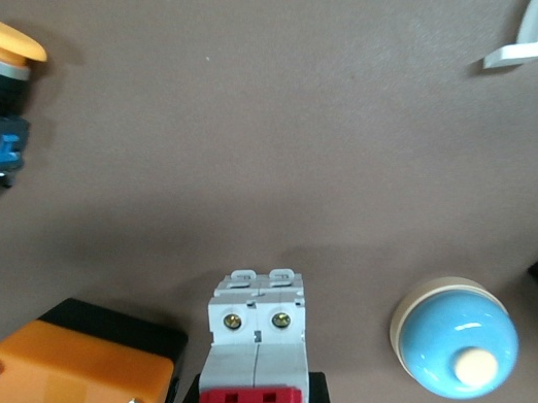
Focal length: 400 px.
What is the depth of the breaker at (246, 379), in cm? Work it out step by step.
True span ≈ 3.6 cm
Endpoints: (200, 379), (308, 379)
Apparent span = 308 − 200 = 108 px
Depth = focal length × true span / apparent span = 400 × 3.6 / 108 = 13.3 cm
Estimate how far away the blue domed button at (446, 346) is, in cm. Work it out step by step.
True span ≈ 5.8 cm
Endpoints: (415, 378), (495, 298)
Apparent span = √((495 − 415)² + (378 − 298)²) = 113 px
Depth = focal length × true span / apparent span = 400 × 5.8 / 113 = 20.5 cm
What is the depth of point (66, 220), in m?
0.22
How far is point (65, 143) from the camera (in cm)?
21.0
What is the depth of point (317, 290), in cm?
22.6
